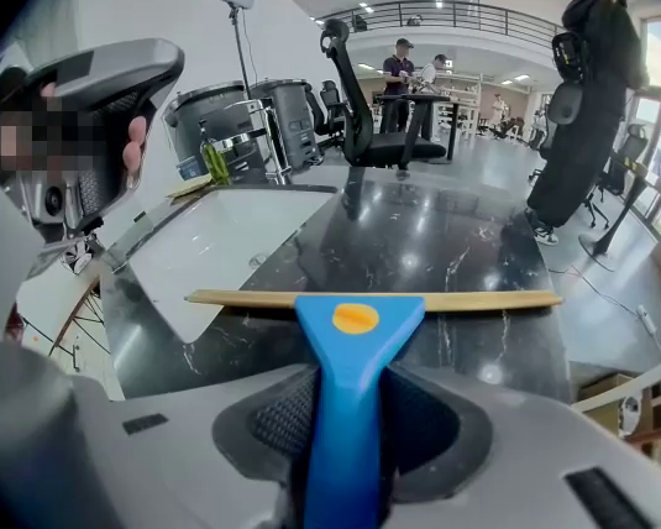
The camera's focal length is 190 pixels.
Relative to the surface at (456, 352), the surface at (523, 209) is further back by 9.3 centimeters.
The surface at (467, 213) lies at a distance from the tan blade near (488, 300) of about 14.7 centimeters.
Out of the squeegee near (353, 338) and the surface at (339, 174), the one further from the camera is the surface at (339, 174).
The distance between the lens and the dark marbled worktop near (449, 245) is 16.6 centimeters.
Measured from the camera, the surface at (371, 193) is 27.0 centimeters away.
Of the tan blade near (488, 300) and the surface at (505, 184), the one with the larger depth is the surface at (505, 184).
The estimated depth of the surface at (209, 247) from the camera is 25.6 centimeters.
